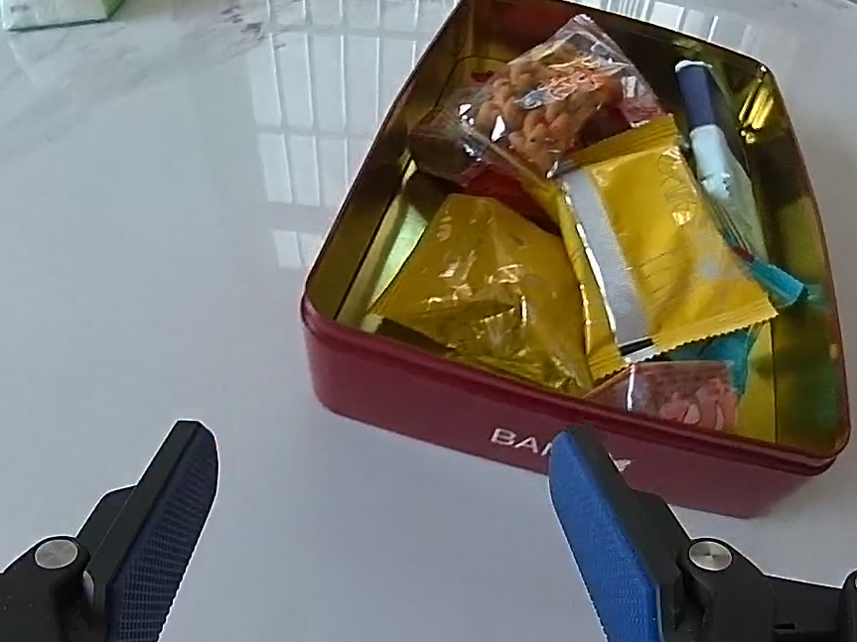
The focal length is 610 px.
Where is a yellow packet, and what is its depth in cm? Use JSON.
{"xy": [485, 286], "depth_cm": 20.8}
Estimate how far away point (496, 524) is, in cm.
17.9
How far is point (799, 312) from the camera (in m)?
0.196
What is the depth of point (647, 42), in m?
0.293
